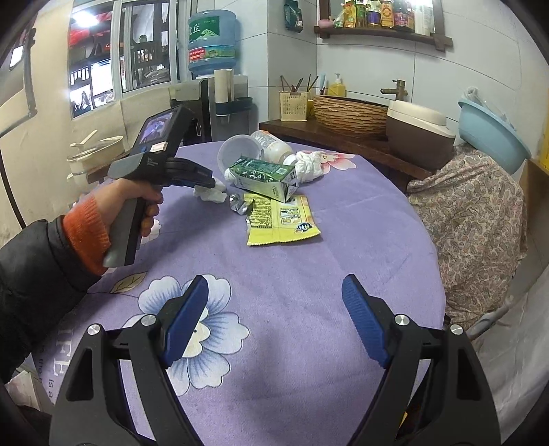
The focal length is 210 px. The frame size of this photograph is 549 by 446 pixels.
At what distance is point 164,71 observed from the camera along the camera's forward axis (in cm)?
90.5

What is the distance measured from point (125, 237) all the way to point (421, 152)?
0.713m

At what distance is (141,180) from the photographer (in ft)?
0.651

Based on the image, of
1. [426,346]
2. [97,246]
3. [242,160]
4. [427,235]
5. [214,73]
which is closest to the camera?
[426,346]

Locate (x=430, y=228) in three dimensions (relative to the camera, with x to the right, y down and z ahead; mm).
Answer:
(507, 22, 558)

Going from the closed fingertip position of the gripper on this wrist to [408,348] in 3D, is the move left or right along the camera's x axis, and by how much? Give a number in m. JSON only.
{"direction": "right", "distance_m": 0.046}

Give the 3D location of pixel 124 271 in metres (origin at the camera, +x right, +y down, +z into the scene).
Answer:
(-0.205, 0.066, 0.226)

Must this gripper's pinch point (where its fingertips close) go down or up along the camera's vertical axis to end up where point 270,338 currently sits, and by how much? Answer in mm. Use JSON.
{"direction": "down", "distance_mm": 69}

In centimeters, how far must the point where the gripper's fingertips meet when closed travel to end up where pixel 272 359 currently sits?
8.7

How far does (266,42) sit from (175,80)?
0.599m

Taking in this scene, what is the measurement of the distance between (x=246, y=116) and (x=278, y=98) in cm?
20.5

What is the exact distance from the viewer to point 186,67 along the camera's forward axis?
0.936 meters

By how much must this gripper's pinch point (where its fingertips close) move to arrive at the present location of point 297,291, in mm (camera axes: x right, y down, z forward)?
(21, 36, 84)

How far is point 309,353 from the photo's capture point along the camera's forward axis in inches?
6.26

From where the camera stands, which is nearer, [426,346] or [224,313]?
[426,346]

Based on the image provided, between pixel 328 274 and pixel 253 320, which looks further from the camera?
pixel 328 274

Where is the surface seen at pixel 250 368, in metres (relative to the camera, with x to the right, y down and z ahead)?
(-0.022, 0.125, 0.148)

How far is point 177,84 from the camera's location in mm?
928

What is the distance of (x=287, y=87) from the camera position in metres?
0.945

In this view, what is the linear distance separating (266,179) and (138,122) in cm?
108.6

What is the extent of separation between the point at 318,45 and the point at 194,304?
55.14 inches

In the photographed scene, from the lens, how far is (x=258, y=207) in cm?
32.5

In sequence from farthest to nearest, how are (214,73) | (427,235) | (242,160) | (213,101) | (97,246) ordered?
(213,101) → (214,73) → (242,160) → (427,235) → (97,246)

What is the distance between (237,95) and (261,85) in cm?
13.9

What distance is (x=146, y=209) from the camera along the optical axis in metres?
0.226

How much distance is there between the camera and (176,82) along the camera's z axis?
3.168 feet

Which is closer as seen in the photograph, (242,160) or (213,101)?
(242,160)
